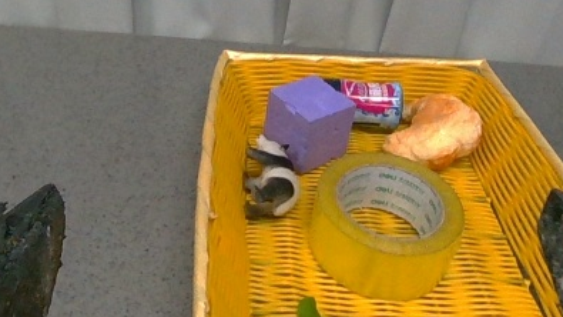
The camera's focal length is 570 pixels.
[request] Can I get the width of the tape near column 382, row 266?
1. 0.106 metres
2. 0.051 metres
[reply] 1
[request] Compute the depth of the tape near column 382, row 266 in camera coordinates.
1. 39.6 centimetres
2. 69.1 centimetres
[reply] 1
